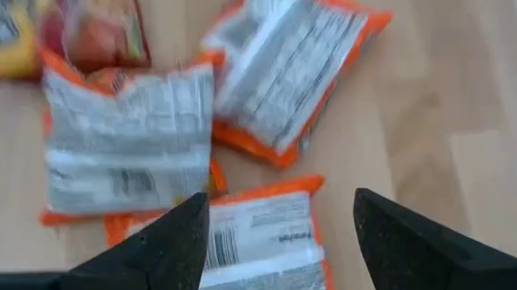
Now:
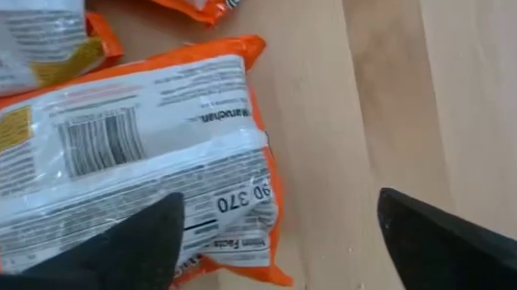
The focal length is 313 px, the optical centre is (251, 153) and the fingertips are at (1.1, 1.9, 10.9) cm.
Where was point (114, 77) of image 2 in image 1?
[223, 205]
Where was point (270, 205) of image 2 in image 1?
out of view
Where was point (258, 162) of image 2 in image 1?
[318, 273]
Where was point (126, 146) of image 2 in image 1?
[227, 254]
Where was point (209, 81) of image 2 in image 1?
[285, 210]
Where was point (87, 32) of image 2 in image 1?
[209, 176]
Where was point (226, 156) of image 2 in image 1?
[294, 266]
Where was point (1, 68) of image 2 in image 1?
[154, 195]
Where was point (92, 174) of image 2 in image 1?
[203, 271]
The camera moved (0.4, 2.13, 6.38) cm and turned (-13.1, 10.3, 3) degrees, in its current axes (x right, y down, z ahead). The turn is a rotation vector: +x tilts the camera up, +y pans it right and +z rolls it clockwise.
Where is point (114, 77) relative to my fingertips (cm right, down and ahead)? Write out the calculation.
In image 1: (223, 205)
Lens distortion: small
With the camera's turn undone = (223, 205) rotated by (13.1, -10.3, -3) degrees = (166, 136)
Disparity in y = 136 - 77 = 59 px
Pixels from centre = 136 - 153 = -17 px
Depth = (focal length * move down - pixels from centre * move ahead) / disparity = (313 * 2.13 - (-17) * 6.38) / 59 = (666.69 - (-108.46)) / 59 = 775.15 / 59 = 13.1 cm
Right of the camera = (x - centre x) * depth / focal length = (114 - 251) * 13.1 / 313 = -5.7 cm
Down from the camera = (y - centre y) * depth / focal length = (77 - 153) * 13.1 / 313 = -3.2 cm
From the fingertips = (right, down, depth) - fingertips = (-5.7, -3.2, 13.1) - (1.1, 1.9, 10.9) = (-6.8, -5.1, 2.2) cm
Between the fingers? no
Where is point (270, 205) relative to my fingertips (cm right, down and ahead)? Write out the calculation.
In image 1: out of view, so can't triangulate
Estimated depth ~ 13.4 cm
Right of the camera = (x - centre x) * depth / focal length = (270 - 251) * 13.4 / 313 = 0.8 cm
Down from the camera = (y - centre y) * depth / focal length = (205 - 153) * 13.4 / 313 = 2.2 cm
From the fingertips = (right, down, depth) - fingertips = (0.8, 2.2, 13.4) - (1.1, 1.9, 10.9) = (-0.3, 0.3, 2.5) cm
Between the fingers? no
